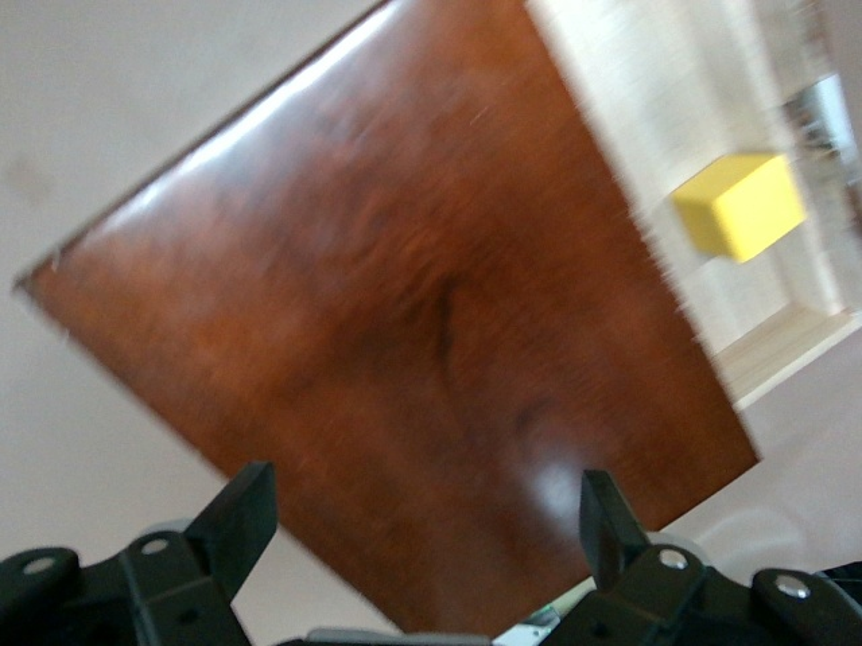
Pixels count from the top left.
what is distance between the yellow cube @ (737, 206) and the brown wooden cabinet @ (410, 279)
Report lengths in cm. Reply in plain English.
The actual distance between the yellow cube @ (737, 206) and the brown wooden cabinet @ (410, 279) is close to 22.0cm.
